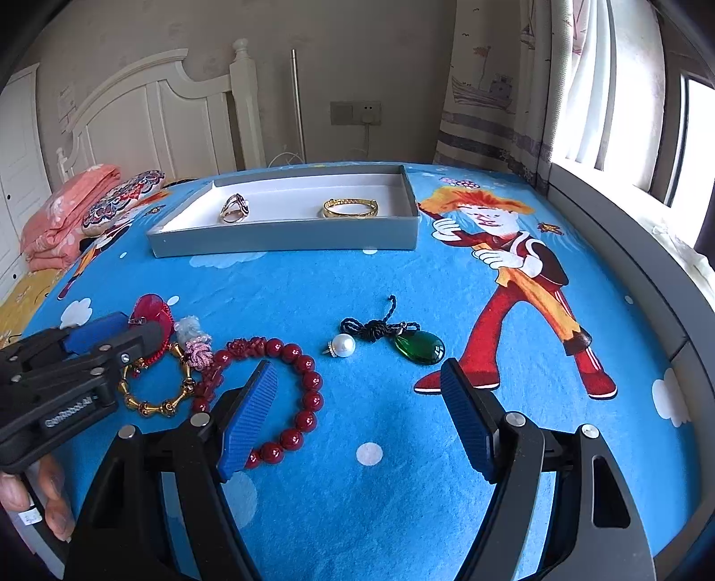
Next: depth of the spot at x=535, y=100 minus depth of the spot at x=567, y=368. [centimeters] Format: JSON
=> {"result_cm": 16.5}
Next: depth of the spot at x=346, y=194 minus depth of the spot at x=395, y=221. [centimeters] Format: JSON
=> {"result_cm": 11.9}
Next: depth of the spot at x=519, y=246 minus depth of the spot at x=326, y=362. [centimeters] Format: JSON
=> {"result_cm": 8.8}
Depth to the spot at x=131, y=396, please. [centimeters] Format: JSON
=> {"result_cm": 12.6}
